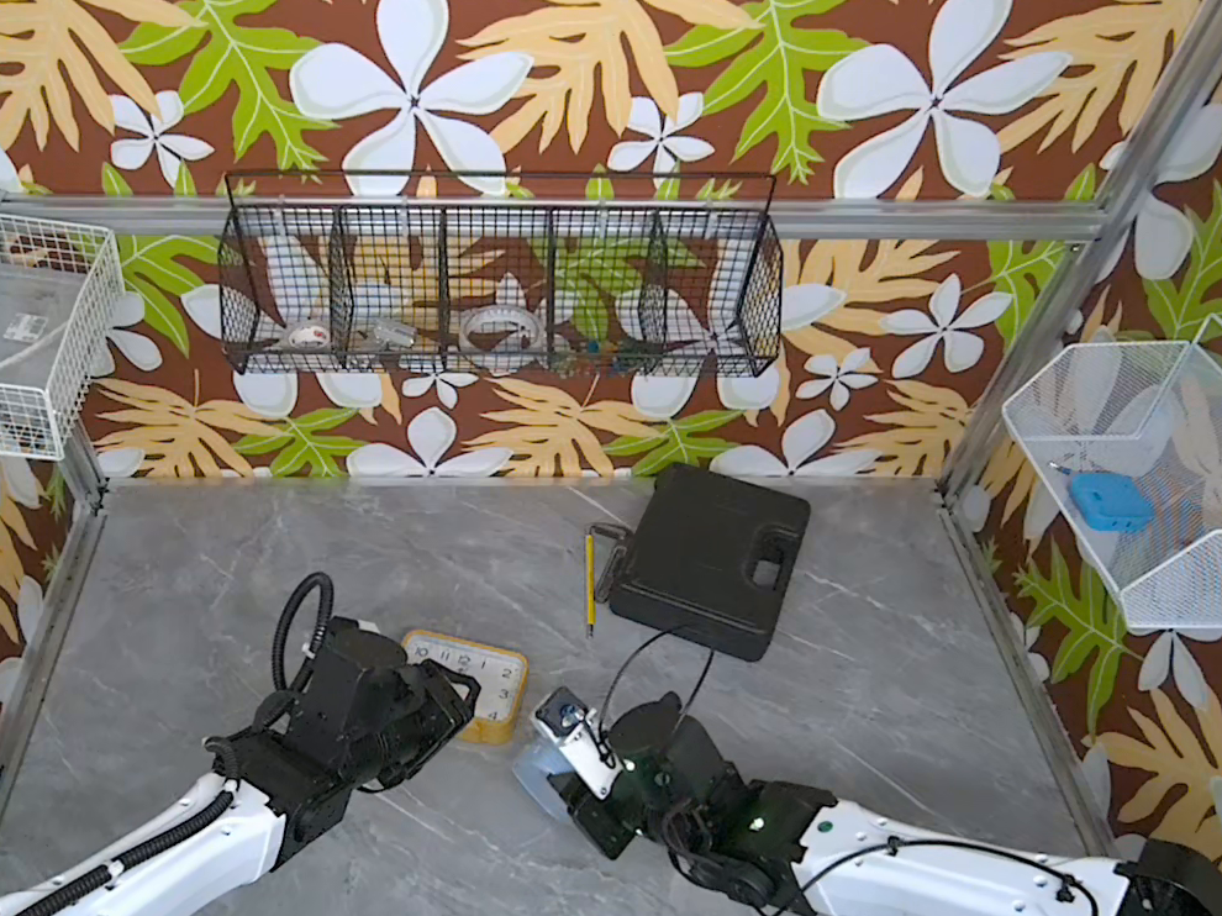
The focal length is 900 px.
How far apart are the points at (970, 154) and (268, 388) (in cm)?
82.2
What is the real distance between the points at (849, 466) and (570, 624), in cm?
48.5
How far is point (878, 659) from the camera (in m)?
1.060
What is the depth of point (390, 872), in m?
0.897
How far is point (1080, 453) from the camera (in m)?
1.016
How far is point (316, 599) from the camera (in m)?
1.110
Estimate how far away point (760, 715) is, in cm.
101.4
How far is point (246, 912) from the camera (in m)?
0.870
